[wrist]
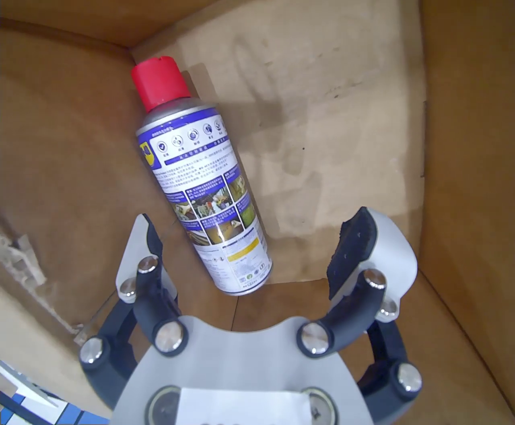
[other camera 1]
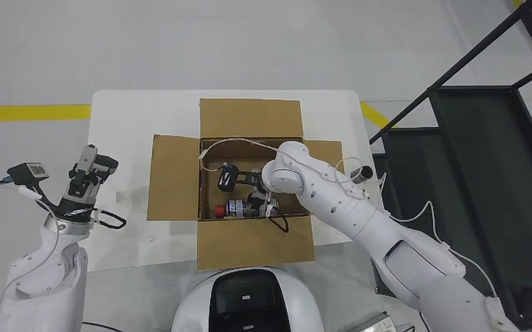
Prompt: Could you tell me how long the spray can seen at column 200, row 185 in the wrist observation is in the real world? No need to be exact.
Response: Around 19 centimeters

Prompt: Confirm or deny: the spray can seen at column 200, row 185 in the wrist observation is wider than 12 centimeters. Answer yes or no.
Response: No

